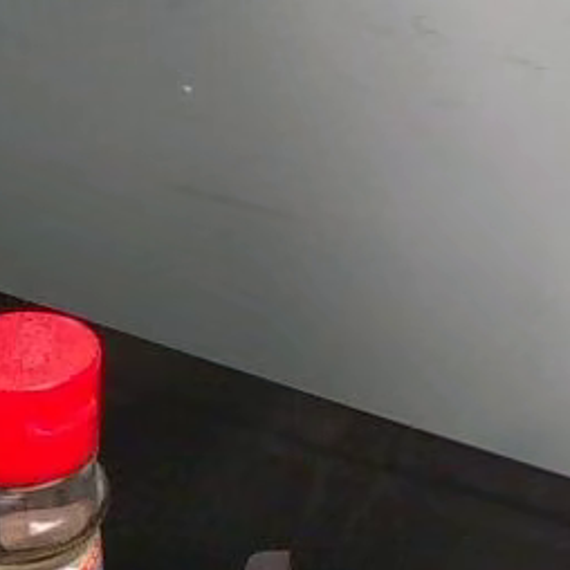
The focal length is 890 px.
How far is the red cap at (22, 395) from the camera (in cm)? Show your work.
Actual size ≈ 3.5 cm
Edges: (22, 313), (22, 485)
Apparent size = 485 - 313 = 172 px
Depth = focal length × actual size / apparent size = 890 × 3.5 / 172 = 18.1 cm
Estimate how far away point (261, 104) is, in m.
0.732
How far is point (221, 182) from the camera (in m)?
0.770
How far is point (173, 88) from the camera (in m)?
0.747
